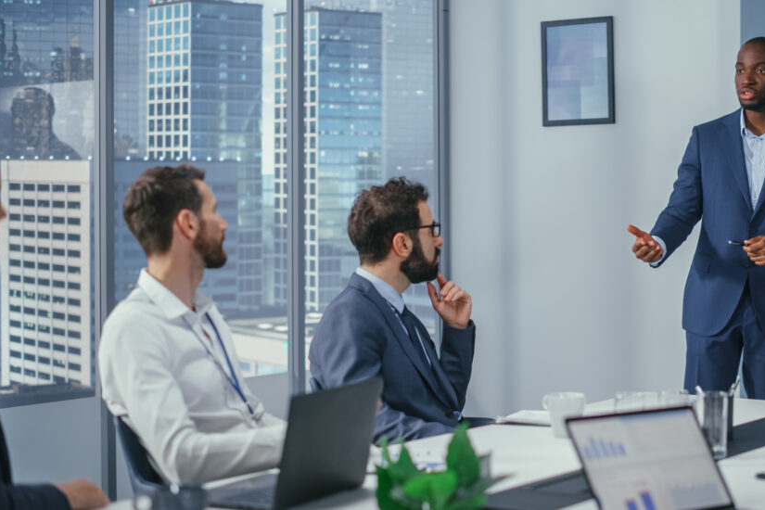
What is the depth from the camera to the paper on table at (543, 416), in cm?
275.0
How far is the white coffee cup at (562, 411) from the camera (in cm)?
247.5
